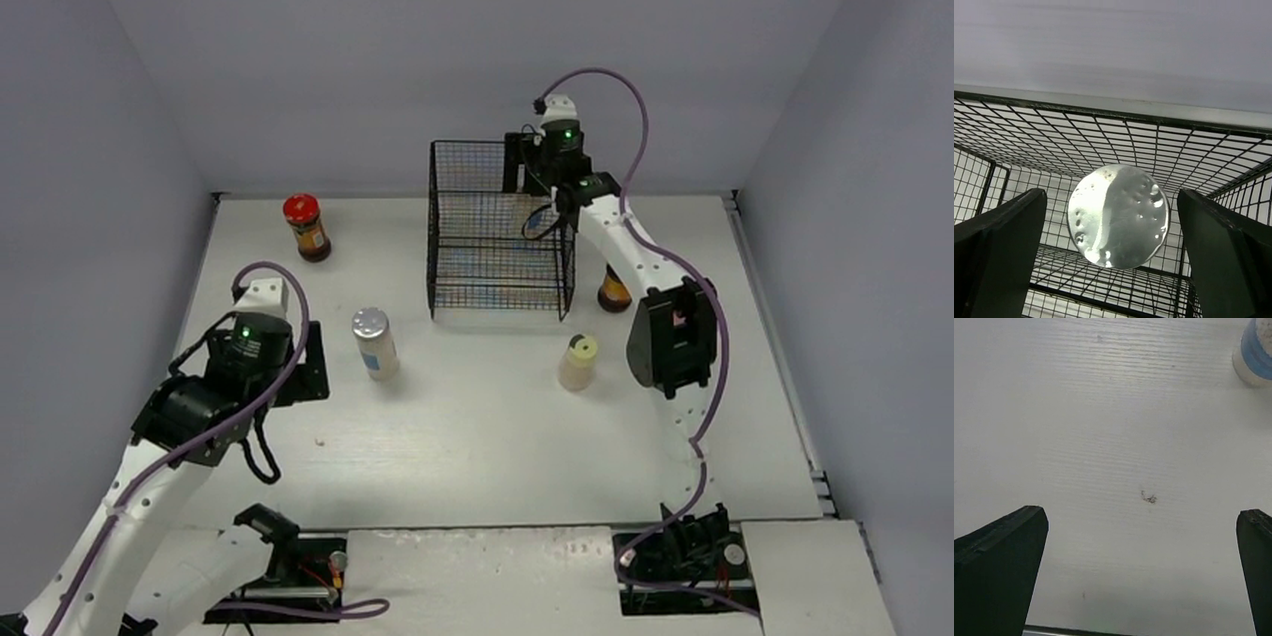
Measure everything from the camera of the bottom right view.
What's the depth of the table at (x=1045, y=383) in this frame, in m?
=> ~0.364m
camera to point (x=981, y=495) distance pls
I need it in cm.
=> ~37.8cm
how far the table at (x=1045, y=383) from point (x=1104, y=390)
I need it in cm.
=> ~5.8cm
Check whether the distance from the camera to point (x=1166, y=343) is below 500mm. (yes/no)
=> yes
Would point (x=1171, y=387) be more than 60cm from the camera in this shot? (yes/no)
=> no
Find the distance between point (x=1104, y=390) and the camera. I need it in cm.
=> ~35.7cm
